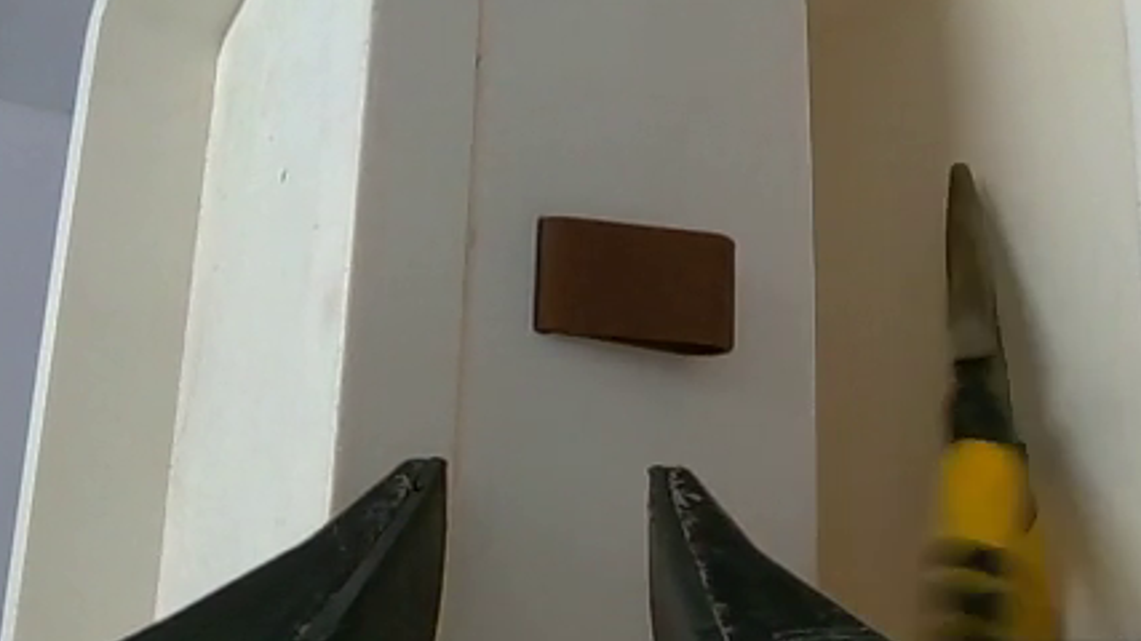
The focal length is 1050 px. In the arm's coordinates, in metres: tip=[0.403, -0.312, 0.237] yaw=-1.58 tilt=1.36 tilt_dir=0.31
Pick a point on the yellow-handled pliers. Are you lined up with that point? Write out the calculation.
Yellow-handled pliers: at (984, 492)
Going straight down, the gripper lands at: (1089, 558)
Gap right in the image ≈ -0.009 m
Gap up in the image ≈ 0.014 m
Image right, in the arm's axes = (cos(yaw), sin(yaw)) = (cos(-1.58), sin(-1.58)) = (-0.009, -1.000)
Image up, in the arm's axes = (-sin(yaw), cos(yaw)) = (1.000, -0.009)
Move = gap right · image right + gap up · image up = -0.009 · (-0.009, -1.000) + 0.014 · (1.000, -0.009) = (0.014, 0.009) m
Goal = tip + move = (0.403, -0.312) + (0.014, 0.009) = (0.417, -0.303) m
Distance to move = √(0.014² + 0.009²) = 0.017 m
Lined up (within 0.02 m)? 0.017 < 0.02, so yes
